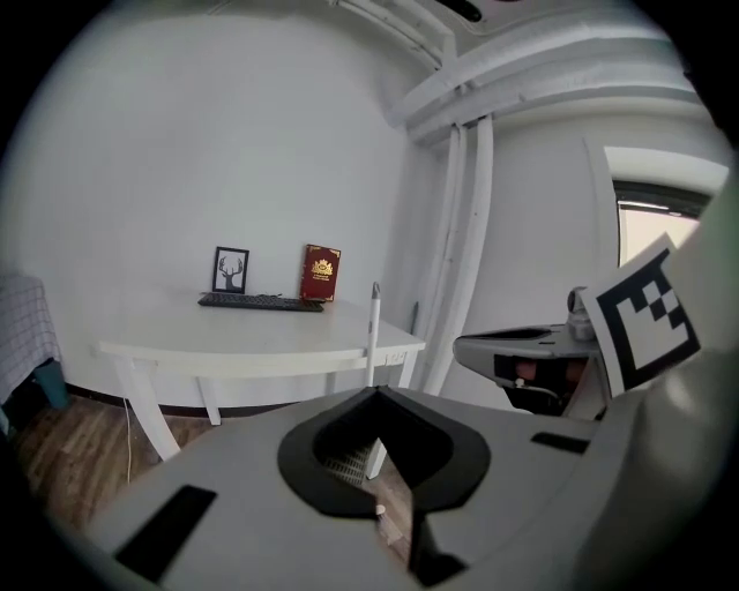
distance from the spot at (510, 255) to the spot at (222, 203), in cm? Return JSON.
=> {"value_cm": 140.8}
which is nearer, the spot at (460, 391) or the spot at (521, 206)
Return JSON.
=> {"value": "spot at (521, 206)"}
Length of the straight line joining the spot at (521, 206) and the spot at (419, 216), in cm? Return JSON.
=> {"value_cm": 65.5}
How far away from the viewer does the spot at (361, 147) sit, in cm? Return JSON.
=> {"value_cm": 83.1}
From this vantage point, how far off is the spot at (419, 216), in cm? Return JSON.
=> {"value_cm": 115.8}
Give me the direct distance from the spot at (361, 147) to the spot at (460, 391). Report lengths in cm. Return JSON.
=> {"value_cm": 154.6}
